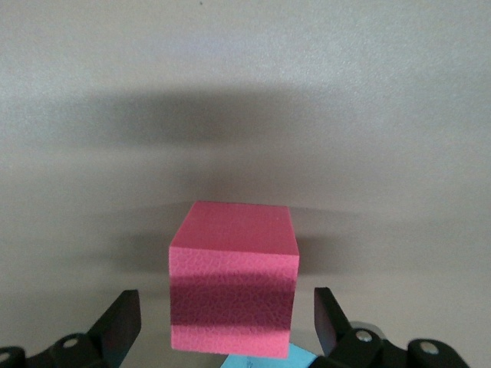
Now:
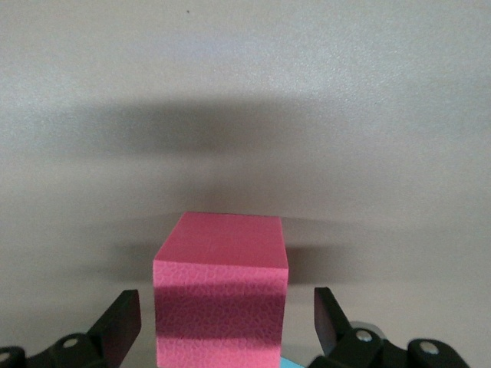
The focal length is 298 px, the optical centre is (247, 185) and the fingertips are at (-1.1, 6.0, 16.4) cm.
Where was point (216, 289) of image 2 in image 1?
[229, 274]
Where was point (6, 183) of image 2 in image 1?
[20, 172]
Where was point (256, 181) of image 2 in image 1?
[265, 171]
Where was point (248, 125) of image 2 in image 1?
[259, 116]
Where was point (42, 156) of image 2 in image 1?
[56, 145]
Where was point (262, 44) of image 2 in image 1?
[274, 37]
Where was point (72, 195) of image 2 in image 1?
[85, 184]
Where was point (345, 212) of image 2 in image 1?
[352, 203]
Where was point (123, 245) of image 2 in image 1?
[134, 233]
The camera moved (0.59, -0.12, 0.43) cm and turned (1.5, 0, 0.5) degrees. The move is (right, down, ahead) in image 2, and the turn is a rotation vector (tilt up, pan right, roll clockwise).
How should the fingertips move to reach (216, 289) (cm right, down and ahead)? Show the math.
Match in image 1: (229, 274)
Lens distortion: small
With the camera's turn undone = (229, 274) rotated by (-1.5, 0, -0.5) degrees = (230, 283)
Disparity in x = 230 - 216 = 14 px
Pixels from centre = 230 - 247 = -17 px
Depth = (focal length * move right - pixels from centre * move ahead) / disparity = (298 * 0.59 - (-17) * 0.43) / 14 = (175.82 - (-7.31)) / 14 = 183.13 / 14 = 13.1 cm
Right of the camera = (x - centre x) * depth / focal length = (216 - 247) * 13.1 / 298 = -1.4 cm
Down from the camera = (y - centre y) * depth / focal length = (289 - 185) * 13.1 / 298 = 4.6 cm
Offset = (right, down, depth) - fingertips = (-1.4, 4.6, 13.1) - (-1.1, 6.0, 16.4) = (-0.3, -1.4, -3.3) cm
Between the fingers? maybe
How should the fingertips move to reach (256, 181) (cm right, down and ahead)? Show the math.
Match in image 1: (265, 171)
Lens distortion: small
With the camera's turn undone = (265, 171) rotated by (-1.5, 0, -0.5) degrees = (265, 179)
Disparity in x = 265 - 256 = 9 px, too small to triangulate
Depth: about 17.6 cm
Right of the camera = (x - centre x) * depth / focal length = (256 - 247) * 17.6 / 298 = 0.5 cm
Down from the camera = (y - centre y) * depth / focal length = (181 - 185) * 17.6 / 298 = -0.2 cm
Offset = (right, down, depth) - fingertips = (0.5, -0.2, 17.6) - (-1.1, 6.0, 16.4) = (1.6, -6.2, 1.2) cm
Between the fingers? no
